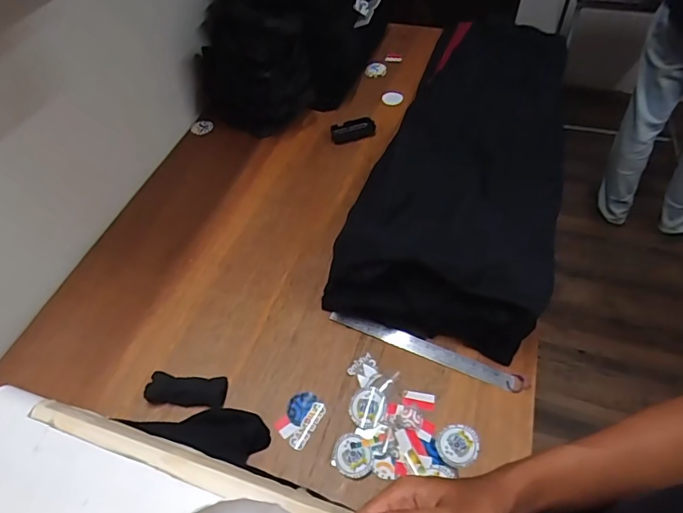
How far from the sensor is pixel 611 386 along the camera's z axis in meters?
1.546

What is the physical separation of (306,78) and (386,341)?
700 millimetres

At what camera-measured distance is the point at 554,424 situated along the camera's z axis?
4.836 feet

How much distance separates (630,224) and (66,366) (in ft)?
6.900

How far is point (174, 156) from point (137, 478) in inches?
31.70

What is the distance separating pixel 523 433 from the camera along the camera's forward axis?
0.700 meters

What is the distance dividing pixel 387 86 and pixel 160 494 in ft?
3.687

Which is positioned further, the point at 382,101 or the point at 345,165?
the point at 382,101

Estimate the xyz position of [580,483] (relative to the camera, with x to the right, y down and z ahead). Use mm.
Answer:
(196, 186, 378)

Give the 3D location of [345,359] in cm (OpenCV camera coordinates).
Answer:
(0.6, 17.6, 78.8)

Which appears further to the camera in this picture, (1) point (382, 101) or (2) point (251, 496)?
(1) point (382, 101)

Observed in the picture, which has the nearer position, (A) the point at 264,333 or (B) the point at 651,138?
(A) the point at 264,333

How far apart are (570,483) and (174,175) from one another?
991 millimetres

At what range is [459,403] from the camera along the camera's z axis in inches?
29.03

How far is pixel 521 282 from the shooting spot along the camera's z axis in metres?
0.704

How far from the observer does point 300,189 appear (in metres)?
1.049

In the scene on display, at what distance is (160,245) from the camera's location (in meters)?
0.954

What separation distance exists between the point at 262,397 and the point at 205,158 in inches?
24.37

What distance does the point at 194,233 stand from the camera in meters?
0.961

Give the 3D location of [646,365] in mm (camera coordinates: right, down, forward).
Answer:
(1047, 373, 1583)

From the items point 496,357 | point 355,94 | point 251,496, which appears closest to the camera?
point 251,496

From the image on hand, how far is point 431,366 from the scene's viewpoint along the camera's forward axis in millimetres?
777

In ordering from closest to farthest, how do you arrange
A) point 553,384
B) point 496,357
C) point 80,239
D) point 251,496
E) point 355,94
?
point 251,496 < point 496,357 < point 80,239 < point 355,94 < point 553,384
